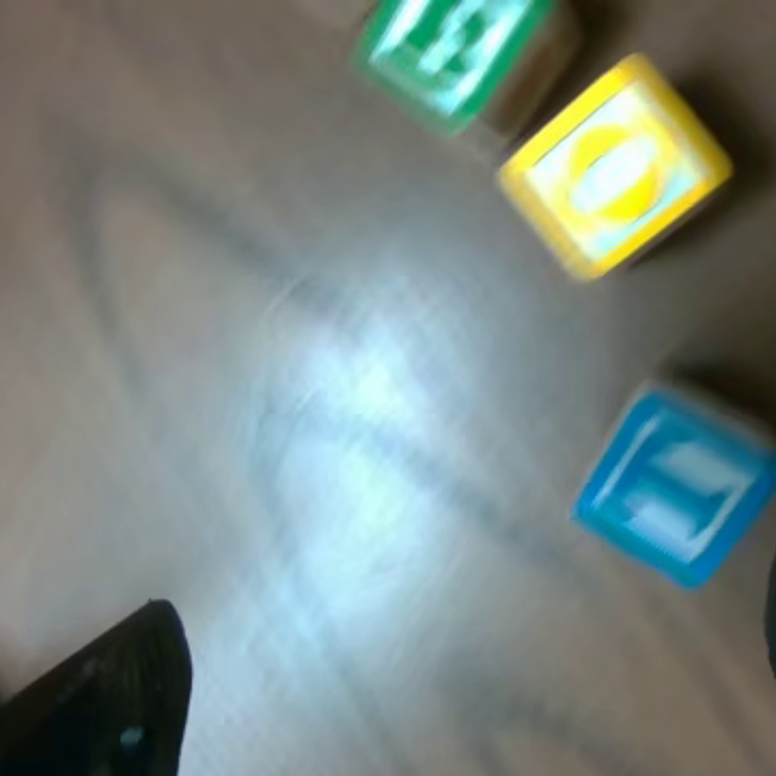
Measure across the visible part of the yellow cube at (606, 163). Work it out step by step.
Real size: about 3.0 cm
Opposite edges: (563, 111), (664, 232)
Apparent size = sqrt((664 - 563)^2 + (232 - 111)^2) = 158 px
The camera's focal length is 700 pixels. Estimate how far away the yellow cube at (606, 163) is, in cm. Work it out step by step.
Distance from the camera = focal length * real size / apparent size = 700 * 3.0 / 158 = 13.3 cm
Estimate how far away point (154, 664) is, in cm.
8.8
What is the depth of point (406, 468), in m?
0.19
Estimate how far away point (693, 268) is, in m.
0.16
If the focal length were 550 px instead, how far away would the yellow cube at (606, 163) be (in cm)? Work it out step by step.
Distance from the camera = focal length * real size / apparent size = 550 * 3.0 / 158 = 10.4 cm
